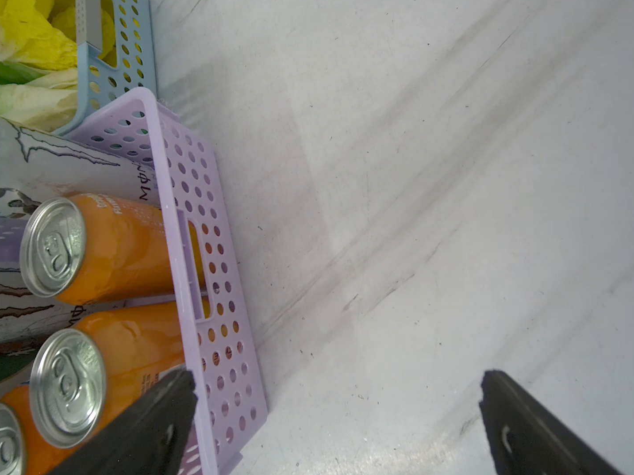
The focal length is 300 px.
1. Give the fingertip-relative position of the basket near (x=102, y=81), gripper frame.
Left: 199 mm; up: 72 mm; forward: 204 mm.
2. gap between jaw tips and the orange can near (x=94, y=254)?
Approximately 159 mm.
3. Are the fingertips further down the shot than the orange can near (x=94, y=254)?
Yes.
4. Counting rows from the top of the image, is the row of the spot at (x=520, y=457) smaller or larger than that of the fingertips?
Larger.
